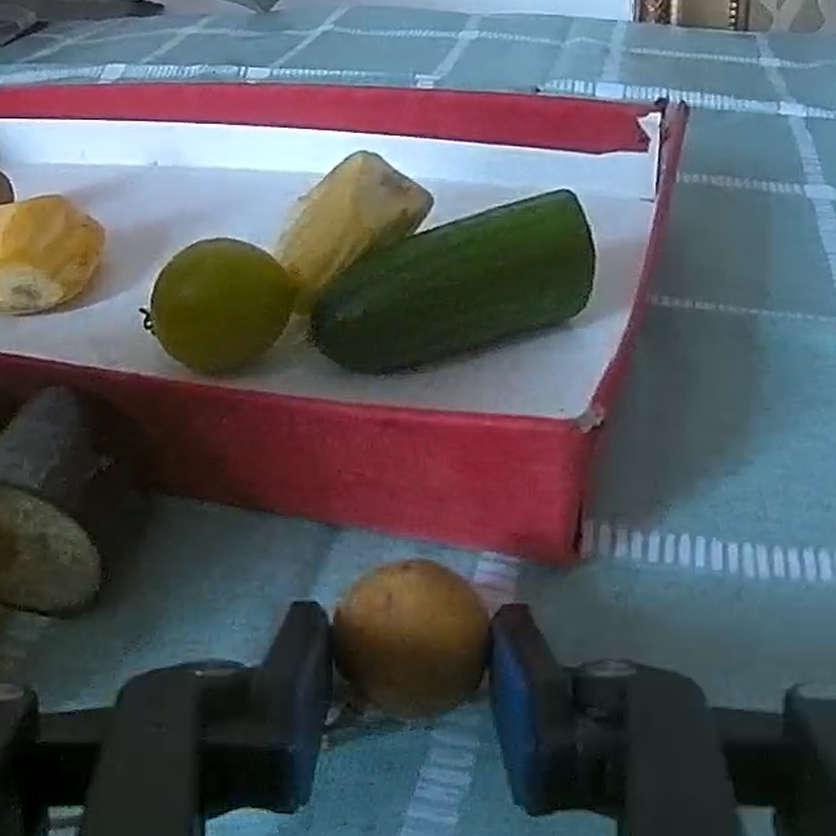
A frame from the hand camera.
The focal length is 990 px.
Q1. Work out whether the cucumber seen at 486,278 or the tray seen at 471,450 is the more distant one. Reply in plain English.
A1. Farther: the cucumber

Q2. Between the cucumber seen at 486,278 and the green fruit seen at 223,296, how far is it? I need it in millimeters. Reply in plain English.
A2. Best guess: 65 millimetres.

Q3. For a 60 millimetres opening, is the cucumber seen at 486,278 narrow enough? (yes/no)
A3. yes

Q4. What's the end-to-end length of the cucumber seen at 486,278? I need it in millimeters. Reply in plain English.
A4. It's about 76 millimetres long.

